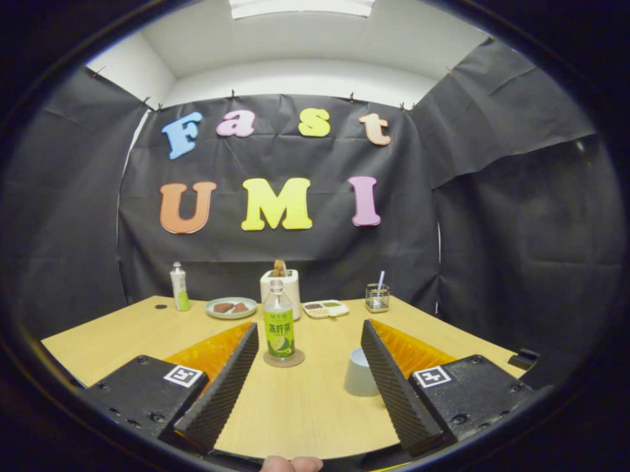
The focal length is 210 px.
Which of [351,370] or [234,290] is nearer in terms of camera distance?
[351,370]

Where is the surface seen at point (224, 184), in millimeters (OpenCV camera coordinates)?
(-463, -304, 980)

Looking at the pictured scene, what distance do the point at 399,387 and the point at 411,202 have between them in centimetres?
118.8

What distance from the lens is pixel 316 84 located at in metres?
1.10

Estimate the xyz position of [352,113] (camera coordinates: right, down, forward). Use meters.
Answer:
(0.239, -0.914, 1.128)

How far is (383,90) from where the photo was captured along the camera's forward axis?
1.16 metres

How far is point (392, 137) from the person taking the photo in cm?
112.8

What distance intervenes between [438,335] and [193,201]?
118.2 cm

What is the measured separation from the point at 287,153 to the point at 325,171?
0.24 metres

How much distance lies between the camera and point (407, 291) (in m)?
1.04

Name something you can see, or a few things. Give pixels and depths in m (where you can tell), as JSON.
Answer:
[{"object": "clear bottle", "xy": [279, 324]}, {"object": "wooden table", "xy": [104, 343]}, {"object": "wire holder", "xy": [377, 297]}, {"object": "small divided dish", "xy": [325, 308], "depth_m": 0.723}, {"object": "white toaster", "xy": [281, 292], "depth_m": 0.423}, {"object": "round coaster", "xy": [283, 362], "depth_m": 0.360}]

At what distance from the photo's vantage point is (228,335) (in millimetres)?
114

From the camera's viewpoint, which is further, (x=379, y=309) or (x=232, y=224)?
(x=232, y=224)

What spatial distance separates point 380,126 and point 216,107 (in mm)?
1072

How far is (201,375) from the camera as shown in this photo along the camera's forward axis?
0.199 ft

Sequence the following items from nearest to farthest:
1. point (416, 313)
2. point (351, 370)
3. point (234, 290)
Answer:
point (351, 370), point (416, 313), point (234, 290)

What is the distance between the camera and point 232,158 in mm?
999

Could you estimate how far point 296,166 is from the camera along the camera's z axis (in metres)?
1.05
